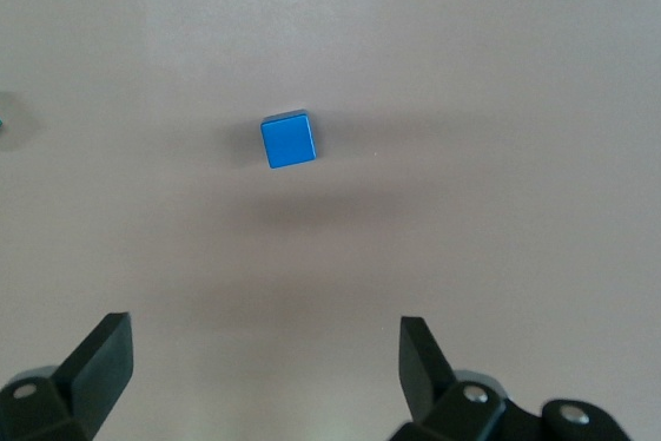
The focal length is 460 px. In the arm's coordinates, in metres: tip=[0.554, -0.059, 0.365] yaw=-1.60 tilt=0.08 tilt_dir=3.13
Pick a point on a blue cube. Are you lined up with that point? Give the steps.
Blue cube: pixel (289, 138)
Where the gripper would land: (285, 156)
Offset right in the image ~ 0.003 m
Offset up in the image ~ 0.019 m
Image right, in the arm's axes = (cos(yaw), sin(yaw)) = (cos(-1.60), sin(-1.60)) = (-0.029, -1.000)
Image up, in the arm's axes = (-sin(yaw), cos(yaw)) = (1.000, -0.029)
Move = offset right * image right + offset up * image up = 0.003 * (-0.029, -1.000) + 0.019 * (1.000, -0.029) = (0.019, -0.004) m
New position = tip + move = (0.554, -0.059) + (0.019, -0.004) = (0.573, -0.063) m
Distance to move = sqrt(0.019**2 + (-0.004)**2) = 0.019 m
Lined up (within 0.02 m)? 0.019 < 0.02, so yes
